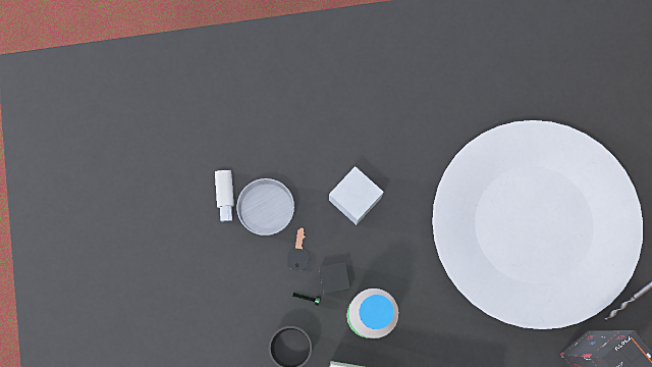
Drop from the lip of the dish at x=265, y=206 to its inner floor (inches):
0.7 inches
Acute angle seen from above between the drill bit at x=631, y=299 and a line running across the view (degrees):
35°
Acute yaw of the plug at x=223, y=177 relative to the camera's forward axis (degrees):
5°
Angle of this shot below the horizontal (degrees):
80°
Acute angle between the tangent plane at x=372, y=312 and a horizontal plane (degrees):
0°
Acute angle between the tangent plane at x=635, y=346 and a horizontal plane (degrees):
0°
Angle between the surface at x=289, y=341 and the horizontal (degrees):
0°
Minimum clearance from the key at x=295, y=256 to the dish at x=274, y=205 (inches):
0.5 inches
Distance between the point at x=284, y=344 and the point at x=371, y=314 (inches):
6.2 inches
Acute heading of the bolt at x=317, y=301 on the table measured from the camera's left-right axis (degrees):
14°
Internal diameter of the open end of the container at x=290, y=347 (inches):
1.5 inches
